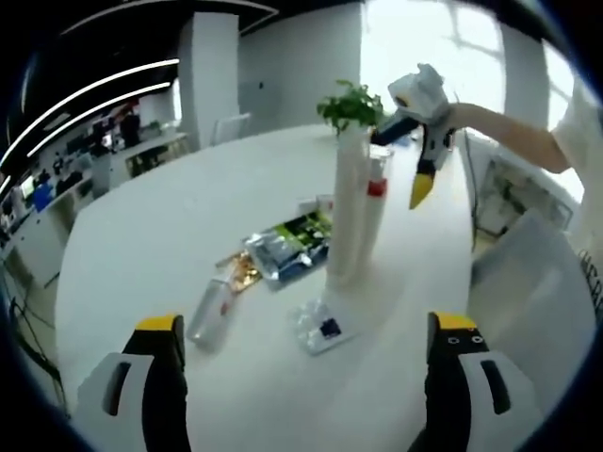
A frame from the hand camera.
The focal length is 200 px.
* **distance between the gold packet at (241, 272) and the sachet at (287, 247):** 83 millimeters.
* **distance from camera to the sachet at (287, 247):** 315 millimeters.
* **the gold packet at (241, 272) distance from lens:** 272 millimeters.
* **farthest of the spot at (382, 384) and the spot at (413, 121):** The spot at (413, 121).
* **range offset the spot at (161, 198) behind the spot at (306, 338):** 286 millimeters.
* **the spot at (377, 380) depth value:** 150 millimeters.
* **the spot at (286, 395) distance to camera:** 141 millimeters.
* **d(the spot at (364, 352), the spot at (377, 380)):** 38 millimeters.
